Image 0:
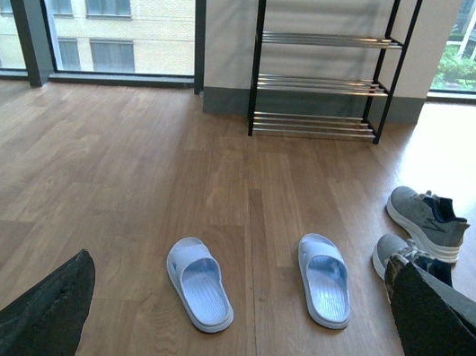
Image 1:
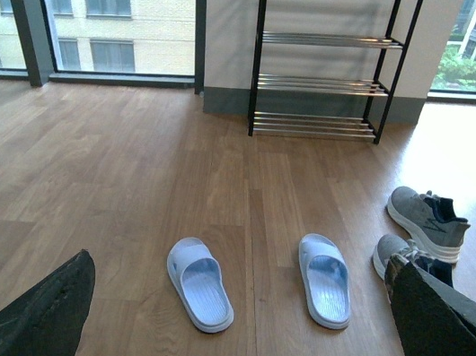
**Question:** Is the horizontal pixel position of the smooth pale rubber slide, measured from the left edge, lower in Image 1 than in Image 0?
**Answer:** yes

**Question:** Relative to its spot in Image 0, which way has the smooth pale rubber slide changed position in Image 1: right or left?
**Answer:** left

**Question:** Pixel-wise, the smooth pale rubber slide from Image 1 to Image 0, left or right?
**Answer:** right

